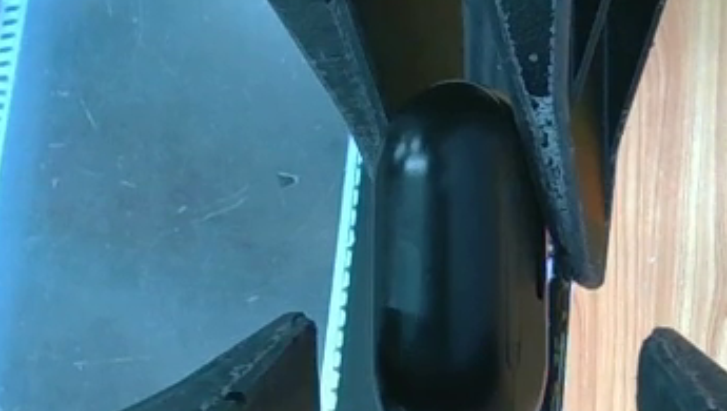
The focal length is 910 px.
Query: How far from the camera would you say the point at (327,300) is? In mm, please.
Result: 491 millimetres
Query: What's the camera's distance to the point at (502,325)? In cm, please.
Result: 14.5 centimetres
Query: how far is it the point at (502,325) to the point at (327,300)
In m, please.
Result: 0.349 metres
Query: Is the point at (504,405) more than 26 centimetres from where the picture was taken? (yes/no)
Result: no
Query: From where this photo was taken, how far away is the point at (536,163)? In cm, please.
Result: 15.5 centimetres
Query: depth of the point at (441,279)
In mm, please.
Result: 145 millimetres
